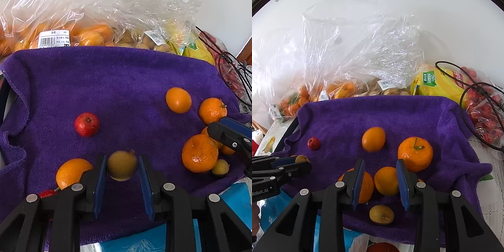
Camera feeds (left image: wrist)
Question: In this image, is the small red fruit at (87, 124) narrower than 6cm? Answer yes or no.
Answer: yes

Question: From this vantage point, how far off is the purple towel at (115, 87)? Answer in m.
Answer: about 0.192m

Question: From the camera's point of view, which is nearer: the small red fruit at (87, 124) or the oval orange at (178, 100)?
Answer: the small red fruit

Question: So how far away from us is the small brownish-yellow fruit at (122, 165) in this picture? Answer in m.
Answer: about 0.104m

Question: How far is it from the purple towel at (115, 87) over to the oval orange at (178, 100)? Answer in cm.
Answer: about 8.2cm

